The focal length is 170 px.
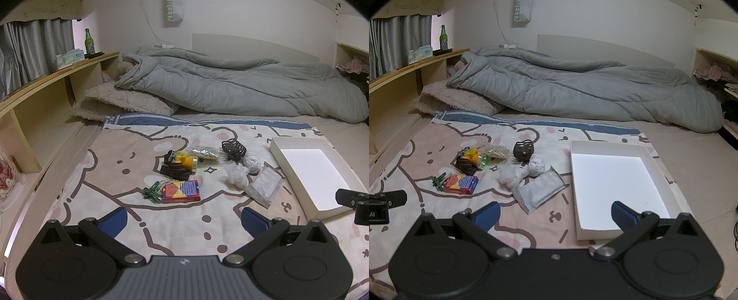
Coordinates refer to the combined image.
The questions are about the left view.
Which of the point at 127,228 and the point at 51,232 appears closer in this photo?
the point at 51,232

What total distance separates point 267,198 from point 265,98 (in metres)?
0.614

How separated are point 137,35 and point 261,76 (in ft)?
3.043

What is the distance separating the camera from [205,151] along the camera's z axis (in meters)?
0.491

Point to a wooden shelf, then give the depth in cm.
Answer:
[57, 76], 48.0 cm

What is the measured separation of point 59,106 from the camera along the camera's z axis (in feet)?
2.577

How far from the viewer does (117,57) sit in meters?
1.040

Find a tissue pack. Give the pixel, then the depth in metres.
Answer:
[69, 57], 0.649 metres

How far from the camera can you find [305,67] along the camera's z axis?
87.8cm

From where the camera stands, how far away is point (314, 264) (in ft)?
0.148

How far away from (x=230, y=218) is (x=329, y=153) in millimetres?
509

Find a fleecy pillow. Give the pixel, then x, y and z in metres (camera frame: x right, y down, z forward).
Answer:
(115,104), at (-0.290, -0.271, 0.652)

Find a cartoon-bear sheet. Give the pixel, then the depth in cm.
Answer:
[111,166], 48.5 cm

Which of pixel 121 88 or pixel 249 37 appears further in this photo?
pixel 249 37

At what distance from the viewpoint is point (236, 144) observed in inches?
20.31

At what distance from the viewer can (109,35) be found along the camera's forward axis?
36.53 inches

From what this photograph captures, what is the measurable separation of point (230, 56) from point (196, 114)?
689 mm

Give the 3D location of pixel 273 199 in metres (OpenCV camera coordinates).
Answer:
(0.227, 0.080, 0.392)

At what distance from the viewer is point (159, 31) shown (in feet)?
3.113

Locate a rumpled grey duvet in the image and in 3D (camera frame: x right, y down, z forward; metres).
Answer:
(230, 90), at (0.231, -0.389, 0.776)

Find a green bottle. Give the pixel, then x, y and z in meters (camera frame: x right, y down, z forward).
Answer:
(89, 41), at (-0.682, -0.910, 0.846)

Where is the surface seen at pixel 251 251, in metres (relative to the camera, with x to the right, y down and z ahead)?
(0.029, 0.035, 0.063)

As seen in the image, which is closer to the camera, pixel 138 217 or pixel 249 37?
pixel 138 217
